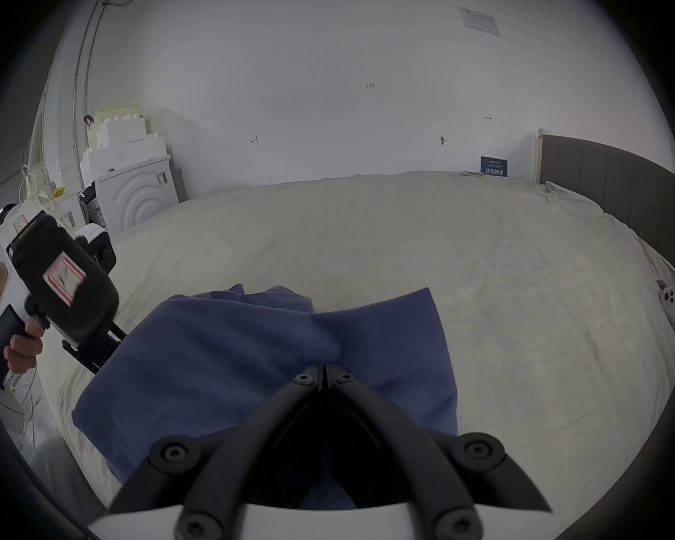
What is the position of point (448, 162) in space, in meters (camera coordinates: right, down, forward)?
(0.565, -0.543, 0.905)

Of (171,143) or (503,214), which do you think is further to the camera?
(171,143)

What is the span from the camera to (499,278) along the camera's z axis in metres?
0.201

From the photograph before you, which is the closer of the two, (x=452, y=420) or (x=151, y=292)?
(x=452, y=420)

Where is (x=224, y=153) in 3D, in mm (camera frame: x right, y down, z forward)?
(-665, -698, 1031)

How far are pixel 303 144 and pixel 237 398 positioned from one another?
3.734 feet

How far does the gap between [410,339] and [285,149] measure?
115.2cm

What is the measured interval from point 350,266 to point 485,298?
151 millimetres

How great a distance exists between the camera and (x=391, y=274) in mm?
228

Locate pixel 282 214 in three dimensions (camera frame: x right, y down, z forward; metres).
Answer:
(-0.120, -0.123, 0.450)

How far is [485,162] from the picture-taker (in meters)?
0.857

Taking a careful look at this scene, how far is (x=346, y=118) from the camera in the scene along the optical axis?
87.5 centimetres

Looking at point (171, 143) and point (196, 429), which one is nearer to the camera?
point (196, 429)

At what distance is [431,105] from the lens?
2.533 feet

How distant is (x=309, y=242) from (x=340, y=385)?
0.252 meters

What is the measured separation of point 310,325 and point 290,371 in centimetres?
3.1

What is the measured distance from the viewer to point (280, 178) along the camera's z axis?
1085mm

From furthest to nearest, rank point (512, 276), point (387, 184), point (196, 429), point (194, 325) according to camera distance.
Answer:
point (387, 184) > point (512, 276) > point (194, 325) > point (196, 429)

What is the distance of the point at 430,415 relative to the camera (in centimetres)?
9.3

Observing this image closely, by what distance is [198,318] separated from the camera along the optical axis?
0.407 ft

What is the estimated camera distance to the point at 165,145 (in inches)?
39.49

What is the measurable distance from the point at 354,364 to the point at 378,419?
0.057 meters

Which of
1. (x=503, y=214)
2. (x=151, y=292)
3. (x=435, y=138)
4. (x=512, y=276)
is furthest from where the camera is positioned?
(x=435, y=138)
